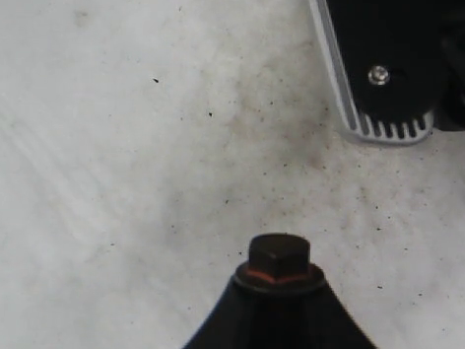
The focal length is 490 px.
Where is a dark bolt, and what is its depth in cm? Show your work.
Pixel: (278, 256)
Edge pixels: (248, 258), (308, 258)
Size in pixels = 308 - 248 = 60 px
Real size ~ 1.3 cm
Depth = focal length * real size / size in pixels = 490 * 1.3 / 60 = 10.6 cm
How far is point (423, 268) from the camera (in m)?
0.249
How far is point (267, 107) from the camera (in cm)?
25.8
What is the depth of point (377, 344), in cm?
24.1
